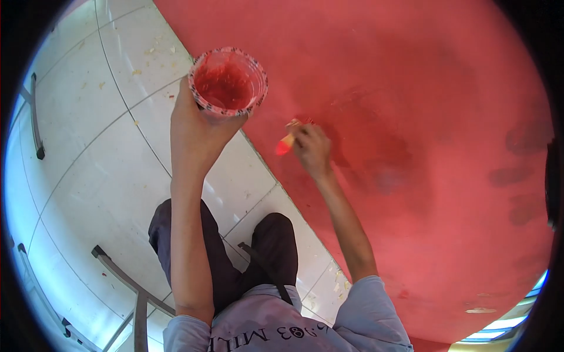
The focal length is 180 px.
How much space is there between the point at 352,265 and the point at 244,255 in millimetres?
465

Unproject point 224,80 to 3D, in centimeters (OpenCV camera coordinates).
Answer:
(-8.3, -14.7, 21.9)

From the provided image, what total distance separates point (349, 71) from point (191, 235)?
390 mm

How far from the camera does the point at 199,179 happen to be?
0.624ft

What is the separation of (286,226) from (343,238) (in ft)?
1.063

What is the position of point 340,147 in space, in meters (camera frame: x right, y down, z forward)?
(0.153, -0.094, 0.453)

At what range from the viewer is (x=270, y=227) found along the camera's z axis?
60.7cm

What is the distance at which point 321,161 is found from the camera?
377 mm

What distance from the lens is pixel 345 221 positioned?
35.5cm

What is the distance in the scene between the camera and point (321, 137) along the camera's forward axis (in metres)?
0.365

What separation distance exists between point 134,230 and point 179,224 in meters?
0.441

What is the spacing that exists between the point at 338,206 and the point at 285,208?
439mm

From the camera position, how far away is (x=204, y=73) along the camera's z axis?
0.595ft

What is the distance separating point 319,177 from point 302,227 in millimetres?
507

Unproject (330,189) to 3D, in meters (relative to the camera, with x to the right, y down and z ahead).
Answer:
(0.104, 0.014, 0.378)

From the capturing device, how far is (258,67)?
0.191m

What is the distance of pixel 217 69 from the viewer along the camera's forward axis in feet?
0.636

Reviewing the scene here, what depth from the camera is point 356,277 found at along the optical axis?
13.01 inches
